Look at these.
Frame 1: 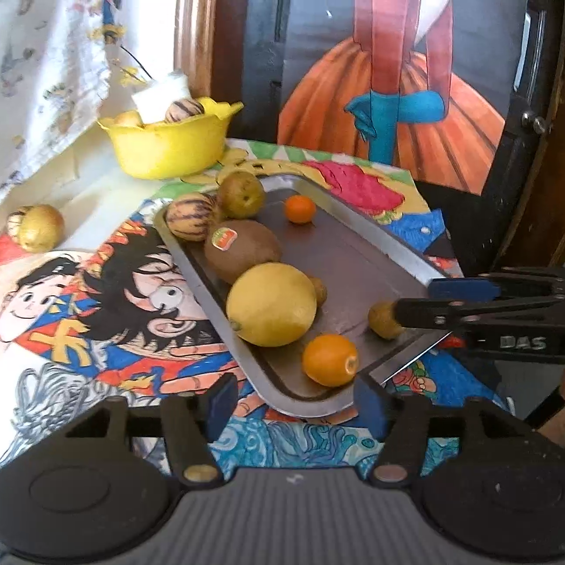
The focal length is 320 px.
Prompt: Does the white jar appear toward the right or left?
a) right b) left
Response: b

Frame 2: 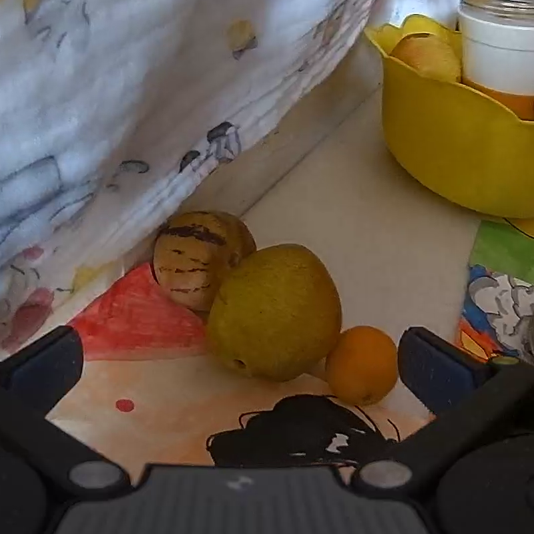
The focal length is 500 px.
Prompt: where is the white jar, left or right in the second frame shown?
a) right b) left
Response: a

